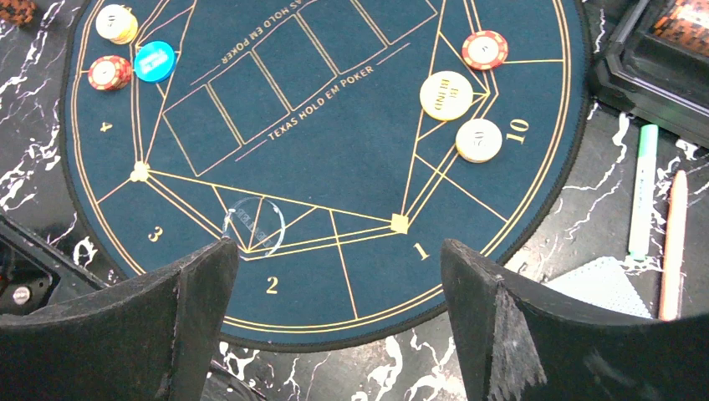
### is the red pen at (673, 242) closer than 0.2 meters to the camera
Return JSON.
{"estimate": false}

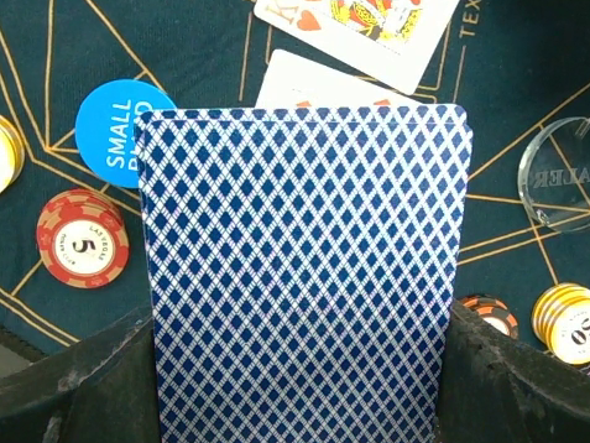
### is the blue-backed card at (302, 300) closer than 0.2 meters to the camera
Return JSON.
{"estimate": true}

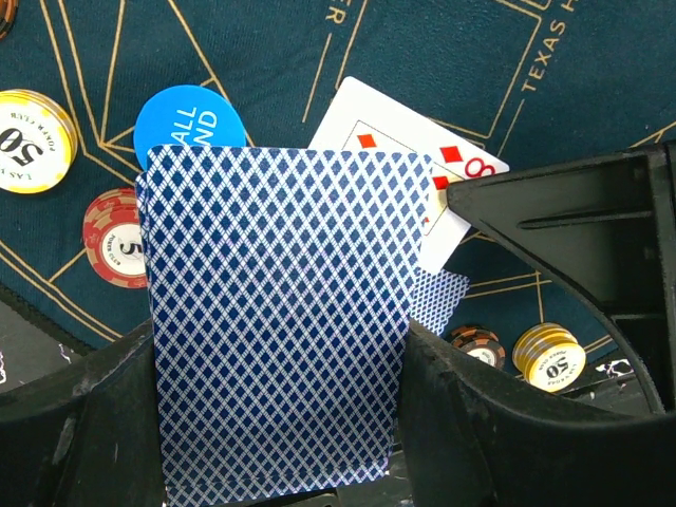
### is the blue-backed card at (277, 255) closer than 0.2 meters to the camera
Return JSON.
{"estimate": true}

